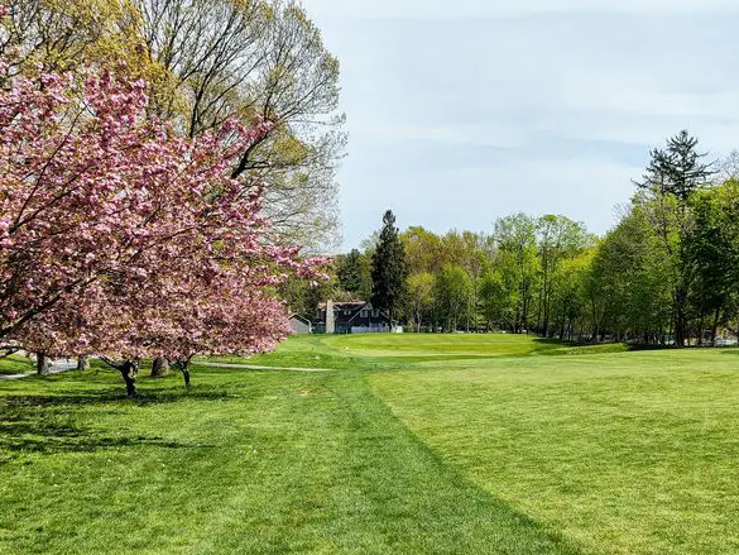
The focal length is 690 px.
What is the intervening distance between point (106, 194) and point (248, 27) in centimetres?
2129

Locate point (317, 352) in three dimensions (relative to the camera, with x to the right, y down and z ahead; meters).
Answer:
(-3.85, 5.67, 53.13)

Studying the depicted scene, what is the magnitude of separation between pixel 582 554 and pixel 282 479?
5.49 metres

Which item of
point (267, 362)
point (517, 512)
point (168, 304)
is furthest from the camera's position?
point (267, 362)

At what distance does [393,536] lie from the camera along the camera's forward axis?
8393 millimetres

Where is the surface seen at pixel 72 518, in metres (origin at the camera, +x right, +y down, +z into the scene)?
(-3.84, 3.14, 9.35)

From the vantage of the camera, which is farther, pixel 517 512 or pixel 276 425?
pixel 276 425

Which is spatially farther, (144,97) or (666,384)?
(666,384)

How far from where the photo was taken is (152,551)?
8.06 meters

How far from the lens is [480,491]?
1028cm

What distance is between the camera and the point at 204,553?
7988 mm

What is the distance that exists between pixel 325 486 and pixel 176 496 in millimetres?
2208

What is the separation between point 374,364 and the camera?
4015 cm

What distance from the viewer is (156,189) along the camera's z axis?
12926 millimetres

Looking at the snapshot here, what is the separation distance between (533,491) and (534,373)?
59.1ft

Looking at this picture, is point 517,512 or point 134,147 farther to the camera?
point 134,147

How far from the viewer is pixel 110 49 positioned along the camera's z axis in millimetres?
22703

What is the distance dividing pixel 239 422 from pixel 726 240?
4863 centimetres

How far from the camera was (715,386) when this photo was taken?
19.7 metres

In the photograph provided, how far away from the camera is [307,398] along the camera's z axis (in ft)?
72.9

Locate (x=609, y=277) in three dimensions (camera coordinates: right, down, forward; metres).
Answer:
(24.04, 0.00, 67.42)

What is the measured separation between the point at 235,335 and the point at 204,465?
11.9 m

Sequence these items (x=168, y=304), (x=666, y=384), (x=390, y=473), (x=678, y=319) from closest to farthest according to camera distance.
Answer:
(x=390, y=473) → (x=168, y=304) → (x=666, y=384) → (x=678, y=319)
